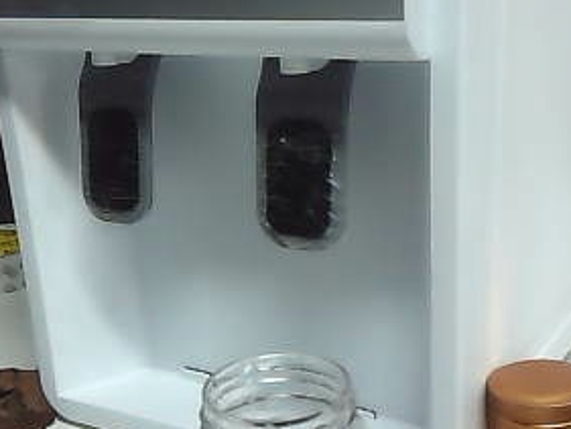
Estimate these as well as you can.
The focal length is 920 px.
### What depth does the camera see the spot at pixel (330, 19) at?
approximately 353 mm

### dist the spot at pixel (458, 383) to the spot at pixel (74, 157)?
approximately 230 mm

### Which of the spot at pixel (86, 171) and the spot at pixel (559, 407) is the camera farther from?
the spot at pixel (86, 171)

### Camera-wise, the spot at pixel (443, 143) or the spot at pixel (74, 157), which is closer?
the spot at pixel (443, 143)

